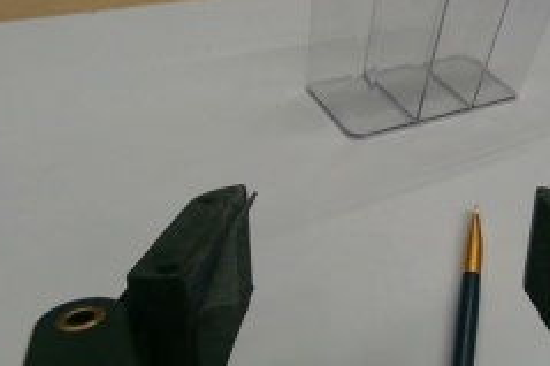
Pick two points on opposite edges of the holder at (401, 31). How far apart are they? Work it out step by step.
True span ≈ 13.1 cm
Edge pixels: (311, 31), (541, 31)
Apparent span = 541 - 311 = 230 px
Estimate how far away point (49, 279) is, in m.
0.180
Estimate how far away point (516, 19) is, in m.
0.268
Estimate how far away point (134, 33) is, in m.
0.330
